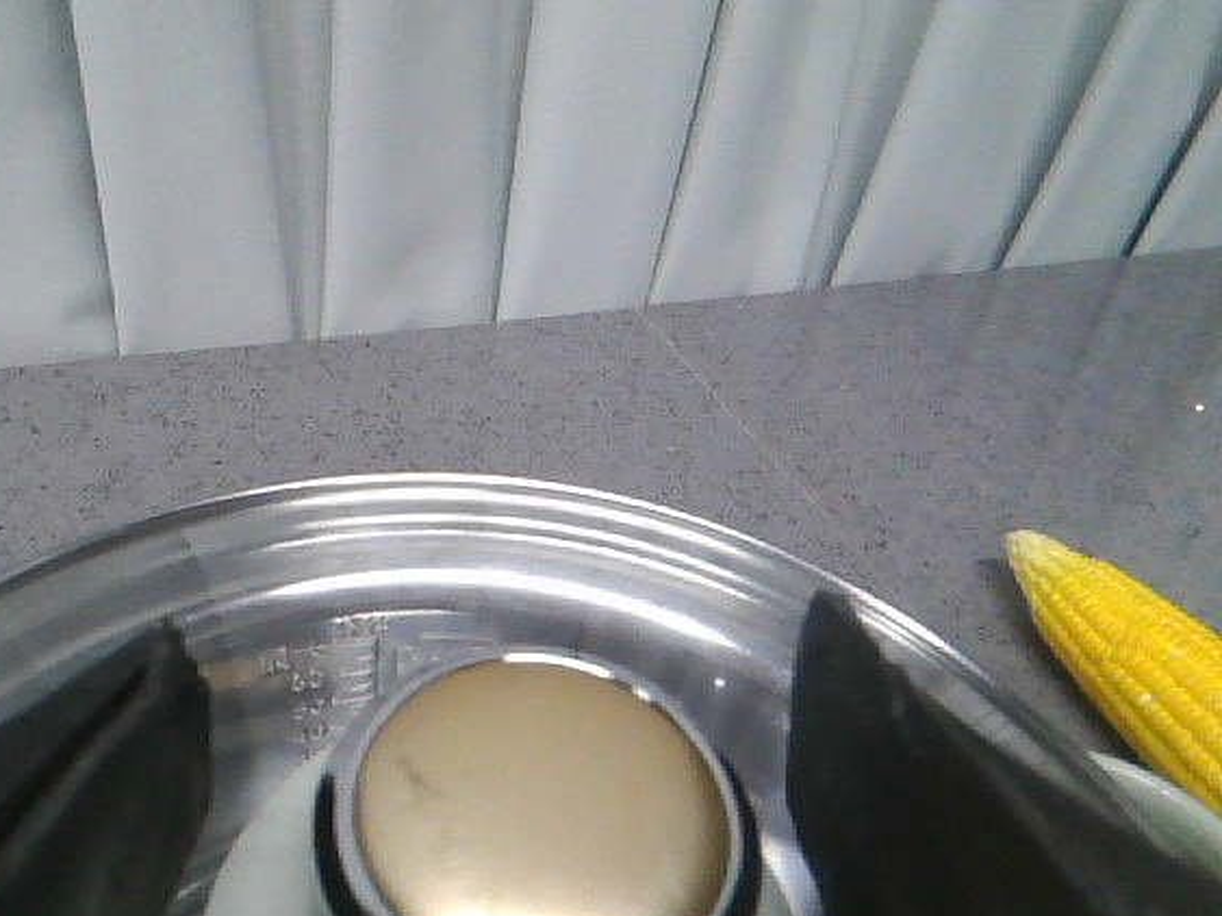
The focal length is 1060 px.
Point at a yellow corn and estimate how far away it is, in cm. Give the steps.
Location: (1138, 652)
Edges: (1091, 698), (1181, 608)
Size in pixels = sqrt((1181 - 1091)^2 + (698 - 608)^2) = 127 px
Physical size ≈ 4.5 cm
Distance = focal length * physical size / size in pixels = 1060 * 4.5 / 127 = 37.6 cm
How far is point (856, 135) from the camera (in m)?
0.59
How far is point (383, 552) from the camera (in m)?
0.23
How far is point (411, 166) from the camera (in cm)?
49.8
